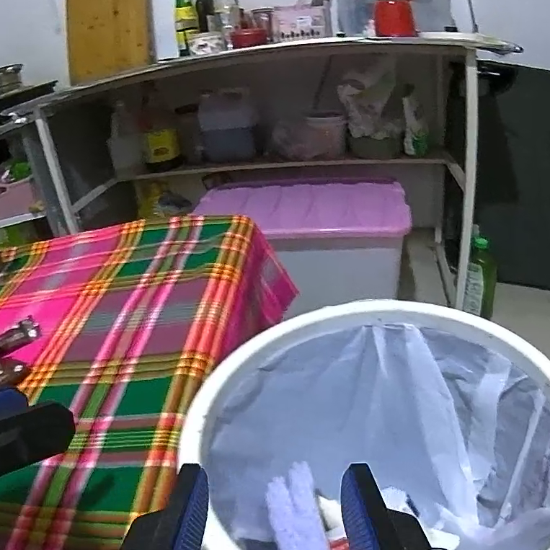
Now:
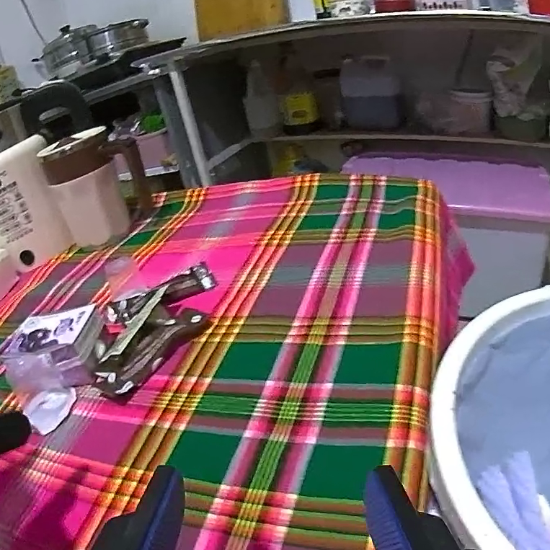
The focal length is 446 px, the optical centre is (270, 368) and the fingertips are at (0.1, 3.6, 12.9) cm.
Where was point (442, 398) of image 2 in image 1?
[193, 422]
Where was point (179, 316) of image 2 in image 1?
[7, 366]
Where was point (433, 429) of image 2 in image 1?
[181, 449]
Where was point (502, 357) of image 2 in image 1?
[280, 377]
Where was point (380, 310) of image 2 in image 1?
[164, 347]
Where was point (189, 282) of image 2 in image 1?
[17, 335]
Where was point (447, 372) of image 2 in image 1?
[202, 398]
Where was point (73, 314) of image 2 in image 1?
out of view
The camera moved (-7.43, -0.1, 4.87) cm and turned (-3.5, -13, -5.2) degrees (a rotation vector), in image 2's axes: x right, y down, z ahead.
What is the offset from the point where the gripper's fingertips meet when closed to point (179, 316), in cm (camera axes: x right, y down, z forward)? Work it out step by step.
Match in image 1: (7, 366)
Lens distortion: too large to triangulate
Estimated depth ≈ 31.8 cm
Right of the camera = (x − centre x) × depth ÷ focal length = (179 − 270) × 31.8 ÷ 446 = -6.5 cm
Down from the camera = (y − centre y) × depth ÷ focal length = (316 − 368) × 31.8 ÷ 446 = -3.7 cm
From the fingertips = (right, down, depth) − fingertips = (-6.5, -3.7, 31.8) − (0.1, 3.6, 12.9) = (-6.6, -7.3, 18.9) cm
Between the fingers? no
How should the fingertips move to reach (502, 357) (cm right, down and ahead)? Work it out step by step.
Match in image 1: (280, 377)
Lens distortion: too large to triangulate
Estimated depth ≈ 26.0 cm
Right of the camera ≈ 15.1 cm
Down from the camera ≈ -0.7 cm
From the fingertips = (right, down, depth) − fingertips = (15.1, -0.7, 26.0) − (0.1, 3.6, 12.9) = (15.0, -4.3, 13.1) cm
Between the fingers? no
